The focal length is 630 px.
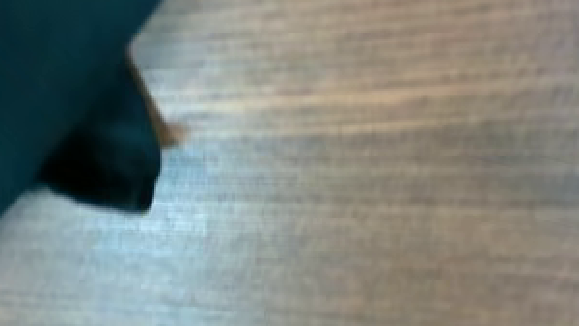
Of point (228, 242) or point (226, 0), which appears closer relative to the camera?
point (226, 0)

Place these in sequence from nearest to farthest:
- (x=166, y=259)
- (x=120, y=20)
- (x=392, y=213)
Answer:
(x=120, y=20)
(x=392, y=213)
(x=166, y=259)

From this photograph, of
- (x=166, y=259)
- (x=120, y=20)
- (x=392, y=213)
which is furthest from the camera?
(x=166, y=259)

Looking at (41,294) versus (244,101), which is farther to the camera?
(41,294)

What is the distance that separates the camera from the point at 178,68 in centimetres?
13.9

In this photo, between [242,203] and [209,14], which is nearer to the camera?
[209,14]

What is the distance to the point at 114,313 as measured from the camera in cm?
18.9

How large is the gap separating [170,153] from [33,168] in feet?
0.12

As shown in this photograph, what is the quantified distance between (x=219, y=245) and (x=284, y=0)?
0.230 feet

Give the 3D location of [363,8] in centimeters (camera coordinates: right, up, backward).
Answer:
(1.4, 3.1, -12.5)

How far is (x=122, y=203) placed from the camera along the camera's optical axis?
0.15 meters

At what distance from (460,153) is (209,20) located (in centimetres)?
6.1

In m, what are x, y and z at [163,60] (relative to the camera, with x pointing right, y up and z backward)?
(-0.029, 0.023, -0.138)

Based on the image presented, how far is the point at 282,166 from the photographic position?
149 mm

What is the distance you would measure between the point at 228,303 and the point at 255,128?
0.194ft

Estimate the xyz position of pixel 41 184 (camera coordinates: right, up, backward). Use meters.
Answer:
(-0.063, -0.005, -0.151)

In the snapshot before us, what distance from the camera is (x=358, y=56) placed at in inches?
5.16

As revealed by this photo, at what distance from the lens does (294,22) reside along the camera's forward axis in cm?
12.9

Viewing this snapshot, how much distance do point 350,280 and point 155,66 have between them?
0.242 ft

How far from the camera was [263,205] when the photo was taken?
0.514 ft

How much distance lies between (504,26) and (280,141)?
0.05 m

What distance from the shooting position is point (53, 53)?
0.13m

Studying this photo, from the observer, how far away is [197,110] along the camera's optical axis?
0.472 ft
